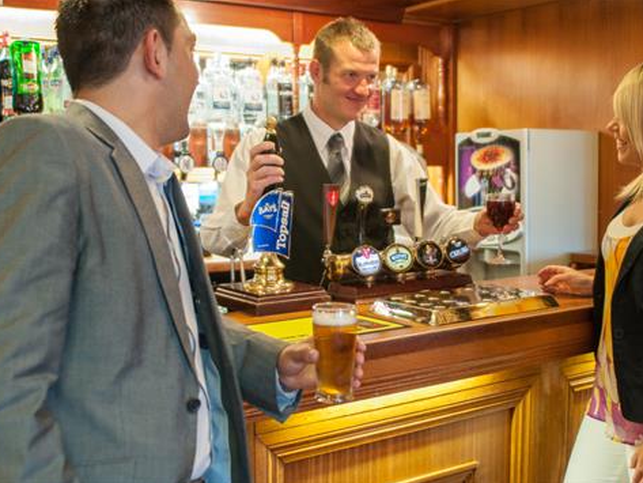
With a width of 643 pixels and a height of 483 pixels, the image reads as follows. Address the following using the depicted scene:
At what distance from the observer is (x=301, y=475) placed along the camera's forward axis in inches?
78.7

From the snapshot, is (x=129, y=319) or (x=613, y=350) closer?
(x=129, y=319)

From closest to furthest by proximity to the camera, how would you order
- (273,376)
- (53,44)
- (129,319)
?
(129,319) → (273,376) → (53,44)

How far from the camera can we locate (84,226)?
1097mm

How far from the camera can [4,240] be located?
1.02 meters

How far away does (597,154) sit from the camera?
5113 mm

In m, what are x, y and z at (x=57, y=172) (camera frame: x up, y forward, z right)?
(0.09, 1.06, -0.33)

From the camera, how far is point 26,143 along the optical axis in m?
1.06

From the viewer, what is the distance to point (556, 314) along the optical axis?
87.4 inches

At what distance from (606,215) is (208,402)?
14.3 ft

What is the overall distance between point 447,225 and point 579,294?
571 mm

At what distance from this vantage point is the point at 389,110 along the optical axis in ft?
16.7

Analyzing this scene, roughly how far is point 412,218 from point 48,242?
2163 mm

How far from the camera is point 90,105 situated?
48.5 inches

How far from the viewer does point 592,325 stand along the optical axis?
2309mm

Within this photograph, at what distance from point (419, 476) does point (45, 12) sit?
3.10m

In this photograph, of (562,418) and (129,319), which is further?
(562,418)

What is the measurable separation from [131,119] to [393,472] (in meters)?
1.28

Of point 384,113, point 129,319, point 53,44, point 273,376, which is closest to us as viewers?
point 129,319

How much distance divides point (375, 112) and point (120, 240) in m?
3.96

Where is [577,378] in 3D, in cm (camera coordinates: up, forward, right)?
(-40, 245, 75)

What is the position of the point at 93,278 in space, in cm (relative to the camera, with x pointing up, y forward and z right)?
(-5, 110, -30)

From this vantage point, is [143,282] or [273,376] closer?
[143,282]
